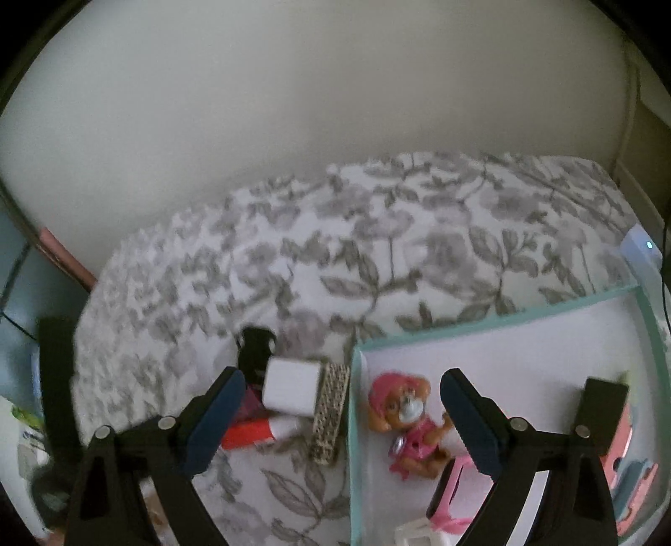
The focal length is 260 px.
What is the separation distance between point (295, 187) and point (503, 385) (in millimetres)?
362

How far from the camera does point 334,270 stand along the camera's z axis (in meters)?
0.252

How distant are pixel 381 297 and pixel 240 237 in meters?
0.230

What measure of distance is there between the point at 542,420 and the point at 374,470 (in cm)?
12.9

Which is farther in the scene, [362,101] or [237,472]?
[362,101]

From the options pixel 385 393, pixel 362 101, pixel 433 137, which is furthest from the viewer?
pixel 433 137

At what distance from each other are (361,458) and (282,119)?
452 mm

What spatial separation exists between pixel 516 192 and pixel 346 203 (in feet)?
0.703

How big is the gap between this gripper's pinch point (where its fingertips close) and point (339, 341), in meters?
0.086

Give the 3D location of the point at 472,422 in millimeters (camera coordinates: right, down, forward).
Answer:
(47, 45, 75)

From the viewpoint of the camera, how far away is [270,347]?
0.205 metres

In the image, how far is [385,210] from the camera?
0.915 ft

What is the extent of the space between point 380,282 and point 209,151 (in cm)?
42.1

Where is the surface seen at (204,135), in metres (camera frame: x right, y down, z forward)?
(-0.252, -0.297, 0.363)

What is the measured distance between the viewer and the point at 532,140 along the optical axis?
0.897ft

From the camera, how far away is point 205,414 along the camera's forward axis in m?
0.072

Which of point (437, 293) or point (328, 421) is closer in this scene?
point (328, 421)

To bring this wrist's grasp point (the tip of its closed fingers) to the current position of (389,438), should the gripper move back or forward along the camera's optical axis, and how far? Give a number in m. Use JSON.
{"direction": "forward", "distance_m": 0.032}

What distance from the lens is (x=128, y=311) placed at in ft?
1.193

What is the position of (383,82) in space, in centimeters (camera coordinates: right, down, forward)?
(6.1, -30.5, 27.3)

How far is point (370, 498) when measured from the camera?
5.52 inches

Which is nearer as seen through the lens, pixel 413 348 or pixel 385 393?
pixel 385 393

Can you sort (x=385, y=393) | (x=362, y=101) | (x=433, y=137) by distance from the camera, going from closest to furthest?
1. (x=385, y=393)
2. (x=362, y=101)
3. (x=433, y=137)

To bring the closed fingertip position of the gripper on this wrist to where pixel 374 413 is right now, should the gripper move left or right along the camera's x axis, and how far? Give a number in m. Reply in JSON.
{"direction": "right", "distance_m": 0.020}

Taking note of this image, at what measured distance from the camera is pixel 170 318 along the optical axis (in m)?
0.300

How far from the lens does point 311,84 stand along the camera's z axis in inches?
11.26

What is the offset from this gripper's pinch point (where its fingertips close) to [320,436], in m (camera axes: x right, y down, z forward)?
(-0.015, 0.063, 0.035)
